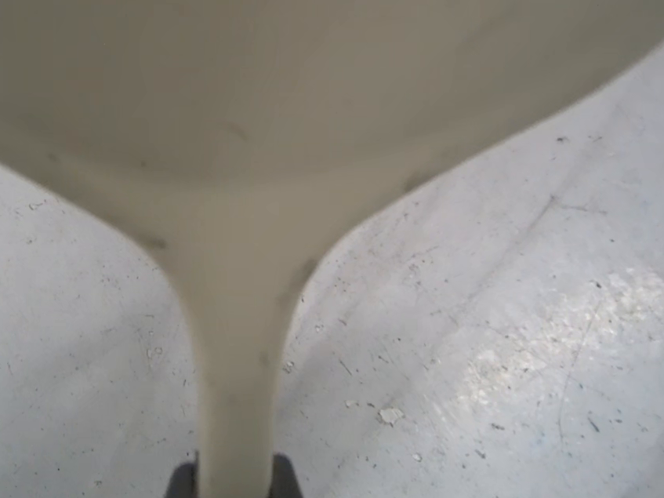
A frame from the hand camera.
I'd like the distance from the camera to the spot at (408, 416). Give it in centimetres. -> About 22.2 centimetres.
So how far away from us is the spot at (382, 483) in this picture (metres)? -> About 0.233 metres.
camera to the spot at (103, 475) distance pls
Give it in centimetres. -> About 26.3 centimetres.
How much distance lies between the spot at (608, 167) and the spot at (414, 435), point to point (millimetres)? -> About 114 millimetres.
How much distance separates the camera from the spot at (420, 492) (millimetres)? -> About 231 millimetres.
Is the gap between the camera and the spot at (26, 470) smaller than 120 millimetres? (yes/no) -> No.
